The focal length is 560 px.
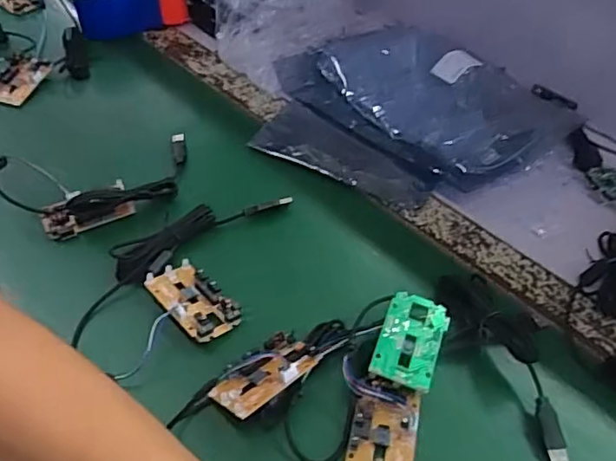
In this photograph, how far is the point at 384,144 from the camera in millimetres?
619

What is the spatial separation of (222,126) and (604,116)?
19.04 inches

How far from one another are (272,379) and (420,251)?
0.197m

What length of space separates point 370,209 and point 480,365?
0.188 m

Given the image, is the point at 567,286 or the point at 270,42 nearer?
the point at 567,286

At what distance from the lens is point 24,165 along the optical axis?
1.769 feet

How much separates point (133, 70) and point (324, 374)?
1.634ft

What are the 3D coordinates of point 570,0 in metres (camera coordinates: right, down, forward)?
(0.326, -0.286, 0.700)

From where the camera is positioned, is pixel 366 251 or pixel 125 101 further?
pixel 125 101

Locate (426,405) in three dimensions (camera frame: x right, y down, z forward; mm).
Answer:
(87, 130, 416)

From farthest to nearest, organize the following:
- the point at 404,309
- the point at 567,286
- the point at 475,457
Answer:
the point at 567,286 > the point at 404,309 > the point at 475,457

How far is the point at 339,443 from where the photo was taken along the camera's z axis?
394 millimetres

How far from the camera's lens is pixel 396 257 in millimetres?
517

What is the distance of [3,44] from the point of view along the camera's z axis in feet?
2.483

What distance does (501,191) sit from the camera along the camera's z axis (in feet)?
1.920

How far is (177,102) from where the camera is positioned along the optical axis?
68.6 centimetres

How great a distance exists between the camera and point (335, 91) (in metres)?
0.701

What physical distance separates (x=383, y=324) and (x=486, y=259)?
0.139 meters

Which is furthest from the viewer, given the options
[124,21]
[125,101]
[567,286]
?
[124,21]

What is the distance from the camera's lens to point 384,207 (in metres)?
0.560

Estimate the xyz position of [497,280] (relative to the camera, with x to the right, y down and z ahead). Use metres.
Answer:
(0.169, 0.045, 0.503)

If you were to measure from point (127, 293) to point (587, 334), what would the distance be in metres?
0.386

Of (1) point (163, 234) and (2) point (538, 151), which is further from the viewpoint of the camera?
(2) point (538, 151)
